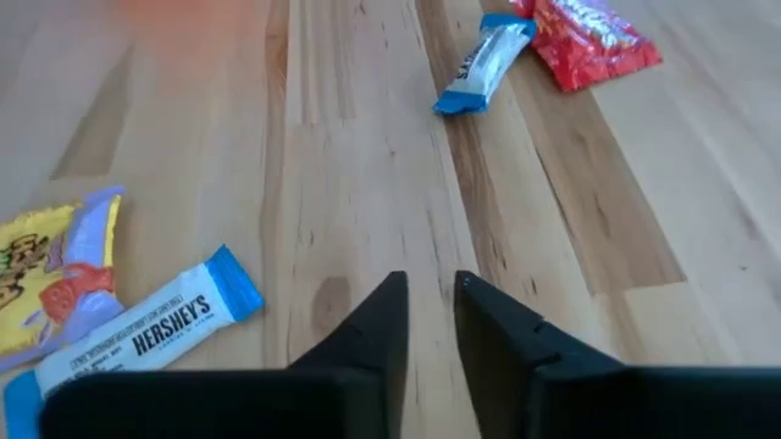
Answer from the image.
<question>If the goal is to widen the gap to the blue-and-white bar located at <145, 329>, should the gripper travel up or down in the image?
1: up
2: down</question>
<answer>1</answer>
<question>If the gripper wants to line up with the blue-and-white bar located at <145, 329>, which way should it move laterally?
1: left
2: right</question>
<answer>1</answer>
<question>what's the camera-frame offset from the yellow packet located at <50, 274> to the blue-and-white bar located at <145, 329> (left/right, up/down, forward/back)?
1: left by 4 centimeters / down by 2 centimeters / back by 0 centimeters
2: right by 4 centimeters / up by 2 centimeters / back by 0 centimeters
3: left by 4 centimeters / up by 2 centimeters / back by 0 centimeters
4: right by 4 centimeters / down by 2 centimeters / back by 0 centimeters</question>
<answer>4</answer>
